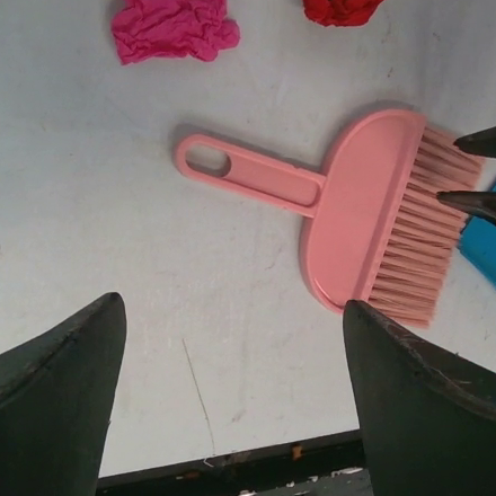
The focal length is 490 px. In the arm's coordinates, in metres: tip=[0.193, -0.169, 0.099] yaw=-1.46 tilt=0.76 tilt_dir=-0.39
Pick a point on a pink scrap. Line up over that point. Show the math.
Pink scrap: pixel (175, 17)
Where the gripper would land: (151, 252)
Offset right in the picture ≈ 0.012 m
Offset up in the picture ≈ 0.103 m
Picture right, in the arm's axes = (cos(yaw), sin(yaw)) = (cos(-1.46), sin(-1.46)) = (0.111, -0.994)
Picture up, in the arm's axes = (-sin(yaw), cos(yaw)) = (0.994, 0.111)
Move = offset right × picture right + offset up × picture up = 0.012 × (0.111, -0.994) + 0.103 × (0.994, 0.111) = (0.104, 0.000) m
Target = tip + move = (0.193, -0.169) + (0.104, 0.000) = (0.297, -0.169) m
Length of the move = √(0.104² + 0.000²) = 0.104 m
Lined up before moving (within 0.02 m)? 0.104 ≥ 0.02, so no
